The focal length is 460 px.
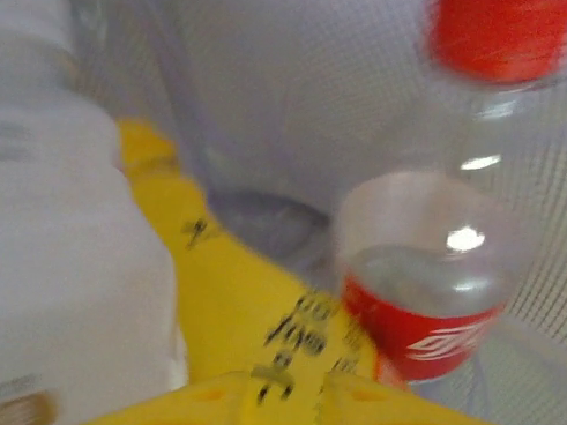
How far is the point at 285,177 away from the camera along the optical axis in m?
0.32

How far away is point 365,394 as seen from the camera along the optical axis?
80mm

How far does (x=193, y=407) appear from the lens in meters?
0.07

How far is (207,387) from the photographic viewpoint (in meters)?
0.08

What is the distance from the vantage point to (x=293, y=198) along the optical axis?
31.9 cm

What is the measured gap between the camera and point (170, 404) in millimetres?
76

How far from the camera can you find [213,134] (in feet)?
1.06

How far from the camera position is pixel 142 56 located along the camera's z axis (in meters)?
0.33
